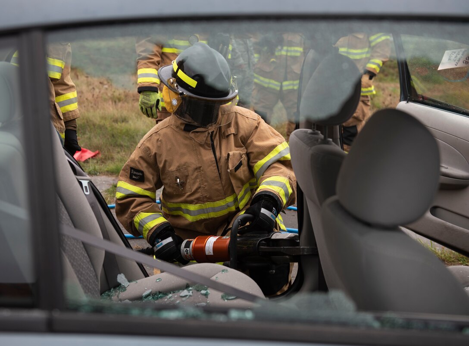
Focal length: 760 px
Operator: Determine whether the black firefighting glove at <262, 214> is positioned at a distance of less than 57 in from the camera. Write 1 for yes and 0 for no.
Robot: 0
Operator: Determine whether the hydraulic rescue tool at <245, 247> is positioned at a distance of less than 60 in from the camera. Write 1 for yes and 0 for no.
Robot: 0
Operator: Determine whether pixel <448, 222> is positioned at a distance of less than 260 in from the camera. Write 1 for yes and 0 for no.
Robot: 1
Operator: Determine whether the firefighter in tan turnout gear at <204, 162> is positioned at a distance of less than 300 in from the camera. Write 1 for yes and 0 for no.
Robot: 1
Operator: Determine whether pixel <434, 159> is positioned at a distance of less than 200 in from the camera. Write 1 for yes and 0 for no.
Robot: 1
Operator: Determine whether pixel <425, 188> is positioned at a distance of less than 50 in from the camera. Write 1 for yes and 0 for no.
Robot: 0
